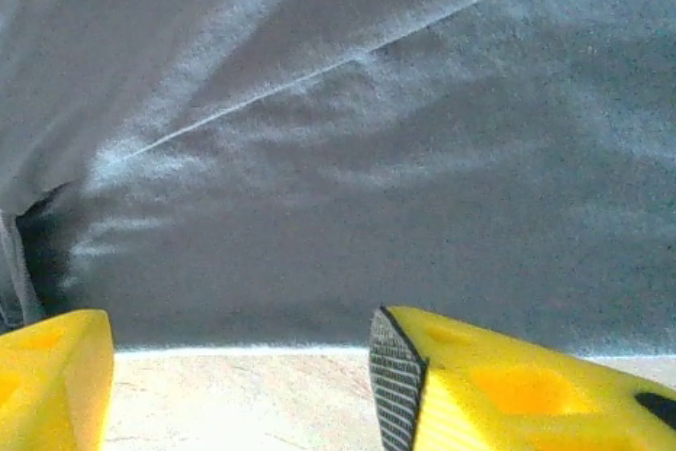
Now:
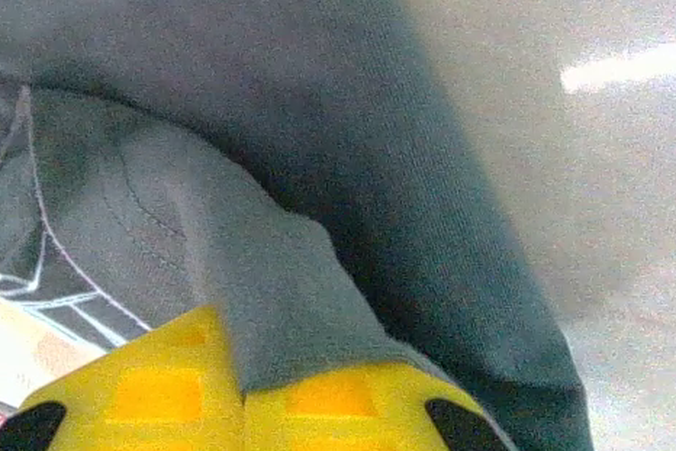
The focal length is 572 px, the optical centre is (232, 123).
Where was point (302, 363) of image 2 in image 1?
on the gripper
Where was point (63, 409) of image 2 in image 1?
on the gripper
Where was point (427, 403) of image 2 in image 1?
on the gripper
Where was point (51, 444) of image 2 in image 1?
on the gripper
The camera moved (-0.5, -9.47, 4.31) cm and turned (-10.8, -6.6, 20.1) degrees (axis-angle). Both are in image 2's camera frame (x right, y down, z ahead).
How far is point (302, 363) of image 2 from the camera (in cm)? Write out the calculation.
In image 1: it moves with the camera, so can't triangulate
Estimated depth ≈ 7.1 cm
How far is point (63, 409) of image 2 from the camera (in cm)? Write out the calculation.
In image 1: it moves with the camera, so can't triangulate
Estimated depth ≈ 6.2 cm
